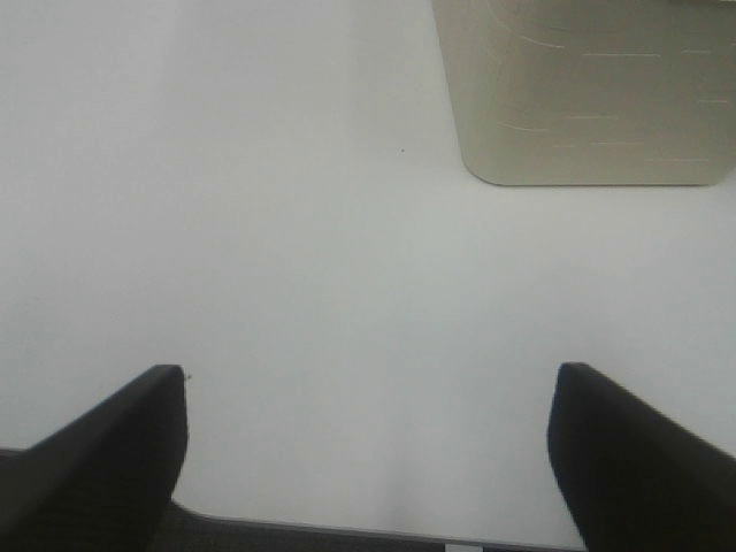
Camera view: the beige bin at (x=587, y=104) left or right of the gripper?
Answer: right
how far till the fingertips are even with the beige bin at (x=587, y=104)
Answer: 0.232 metres
